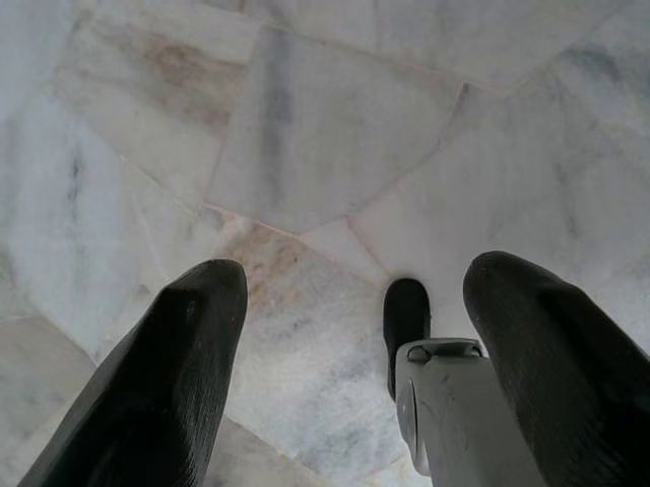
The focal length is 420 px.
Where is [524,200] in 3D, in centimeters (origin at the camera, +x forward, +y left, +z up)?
(63.3, -30.1, 6.5)

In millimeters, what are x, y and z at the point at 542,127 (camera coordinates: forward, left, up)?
(629, -327, 177)

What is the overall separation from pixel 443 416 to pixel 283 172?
518mm

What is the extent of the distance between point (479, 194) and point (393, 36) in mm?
286

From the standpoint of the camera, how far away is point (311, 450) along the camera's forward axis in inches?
26.64

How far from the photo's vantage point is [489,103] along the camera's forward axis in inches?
25.06

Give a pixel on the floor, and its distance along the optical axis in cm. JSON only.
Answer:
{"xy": [306, 133], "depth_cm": 67.1}

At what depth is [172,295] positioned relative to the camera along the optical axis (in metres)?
0.074

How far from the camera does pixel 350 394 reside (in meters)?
0.667

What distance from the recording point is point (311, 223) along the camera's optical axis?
67.2 cm

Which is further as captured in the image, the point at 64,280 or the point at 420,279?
the point at 64,280

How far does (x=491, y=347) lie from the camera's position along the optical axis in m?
0.093

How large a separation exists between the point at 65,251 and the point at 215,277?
784mm

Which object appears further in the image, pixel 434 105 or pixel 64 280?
pixel 64 280

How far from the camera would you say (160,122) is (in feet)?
2.310

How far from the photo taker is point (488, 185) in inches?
25.13

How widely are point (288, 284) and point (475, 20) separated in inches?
20.07
